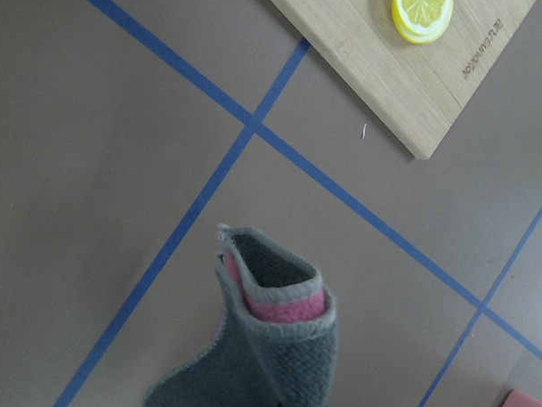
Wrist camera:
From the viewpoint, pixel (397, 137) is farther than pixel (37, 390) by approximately 9.2 cm.
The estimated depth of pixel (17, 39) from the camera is 26.1 cm.
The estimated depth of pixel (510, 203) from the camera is 50.2 cm.
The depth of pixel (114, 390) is 33.9 cm.
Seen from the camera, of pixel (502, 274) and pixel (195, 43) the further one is pixel (502, 274).
